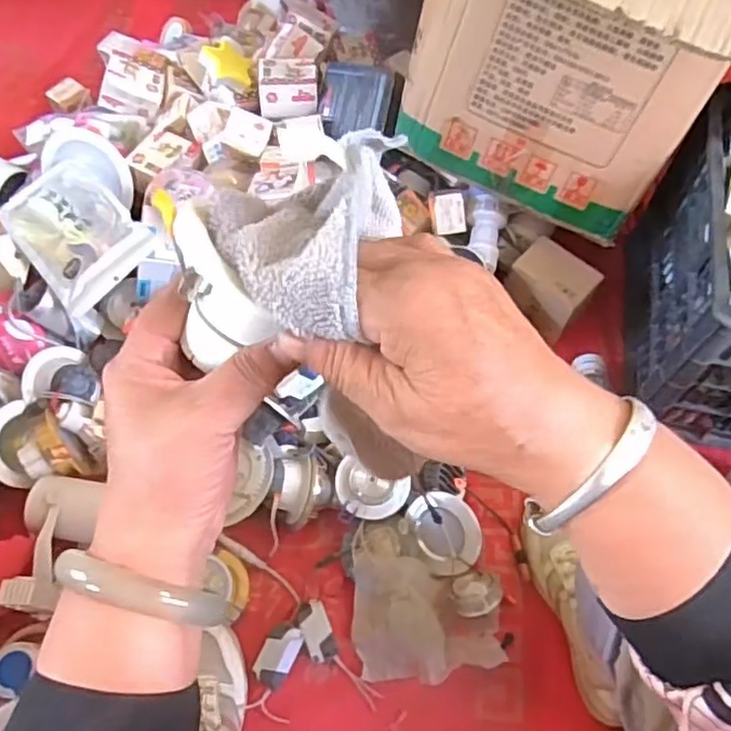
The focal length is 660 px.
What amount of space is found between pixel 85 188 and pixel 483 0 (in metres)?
0.571

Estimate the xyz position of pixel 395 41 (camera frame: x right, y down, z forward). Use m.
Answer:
(0.050, -0.550, 1.113)

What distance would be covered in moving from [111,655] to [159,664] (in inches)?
0.73

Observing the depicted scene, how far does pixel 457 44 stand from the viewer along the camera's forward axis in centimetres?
75.4

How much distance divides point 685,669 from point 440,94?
2.303 feet

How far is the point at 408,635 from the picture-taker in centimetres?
73.7

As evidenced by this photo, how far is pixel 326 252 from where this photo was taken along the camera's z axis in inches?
8.97

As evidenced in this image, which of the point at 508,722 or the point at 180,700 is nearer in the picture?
the point at 180,700

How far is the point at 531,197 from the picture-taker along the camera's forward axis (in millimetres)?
847

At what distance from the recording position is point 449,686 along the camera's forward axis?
0.734 metres

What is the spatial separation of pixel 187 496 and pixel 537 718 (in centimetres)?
62.0

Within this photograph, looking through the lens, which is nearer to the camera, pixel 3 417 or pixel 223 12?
pixel 3 417

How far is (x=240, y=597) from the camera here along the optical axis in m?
0.813

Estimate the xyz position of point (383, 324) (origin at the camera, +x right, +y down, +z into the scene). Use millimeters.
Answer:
(6, -14, 229)

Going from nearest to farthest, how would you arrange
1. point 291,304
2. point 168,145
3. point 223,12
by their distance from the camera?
1. point 291,304
2. point 168,145
3. point 223,12

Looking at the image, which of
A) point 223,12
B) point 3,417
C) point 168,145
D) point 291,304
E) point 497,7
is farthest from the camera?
point 223,12

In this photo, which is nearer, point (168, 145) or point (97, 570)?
point (97, 570)

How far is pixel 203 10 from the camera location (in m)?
1.248

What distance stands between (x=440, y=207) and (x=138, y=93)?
0.485m

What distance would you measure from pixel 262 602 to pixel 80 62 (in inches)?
39.16

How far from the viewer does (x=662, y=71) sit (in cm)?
69.8

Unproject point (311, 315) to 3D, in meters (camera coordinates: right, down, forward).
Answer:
(-0.019, -0.018, 0.236)

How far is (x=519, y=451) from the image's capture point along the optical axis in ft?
0.737
